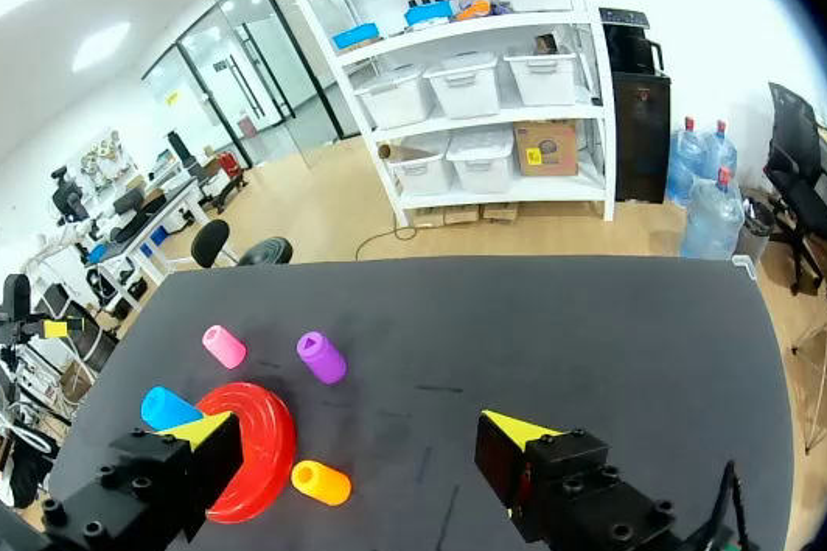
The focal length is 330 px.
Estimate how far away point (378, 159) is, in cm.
149.3
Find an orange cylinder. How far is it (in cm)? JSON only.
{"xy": [321, 483], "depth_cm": 23.0}
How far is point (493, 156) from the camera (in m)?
1.23
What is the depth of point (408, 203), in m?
1.62
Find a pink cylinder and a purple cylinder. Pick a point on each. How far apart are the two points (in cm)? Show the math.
Pink cylinder: pixel (221, 343), depth ≈ 40.4 cm
Purple cylinder: pixel (317, 352), depth ≈ 32.1 cm
Offset across the image ≈ 14.5 cm
Depth offset = 40.4 - 32.1 = 8.3 cm
Distance = √(offset across the image² + depth offset²) = √(14.5² + 8.3²) = 16.7 cm
